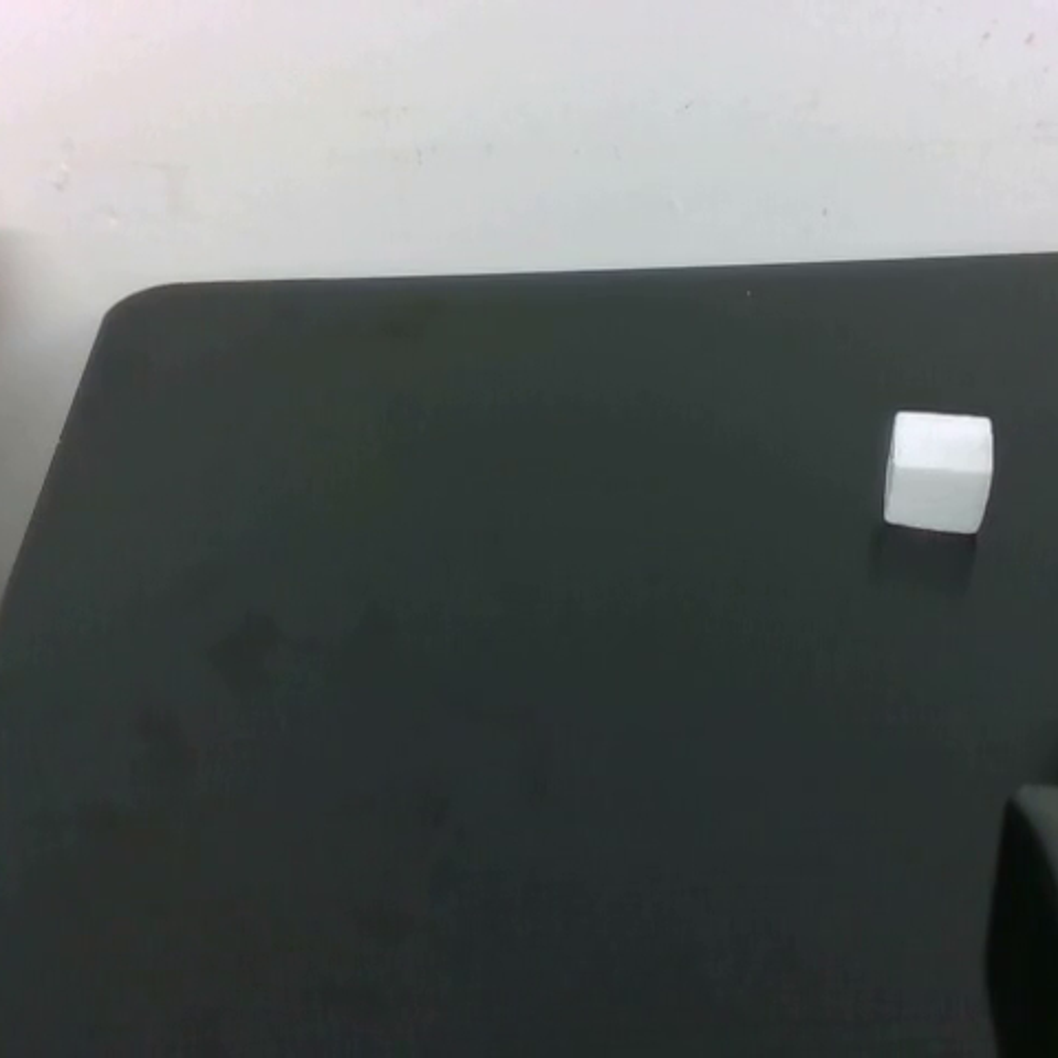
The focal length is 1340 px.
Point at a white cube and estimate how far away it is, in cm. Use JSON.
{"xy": [937, 470], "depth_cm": 46.0}
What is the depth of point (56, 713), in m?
0.40
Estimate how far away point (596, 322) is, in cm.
58.3
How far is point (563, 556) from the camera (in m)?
0.46
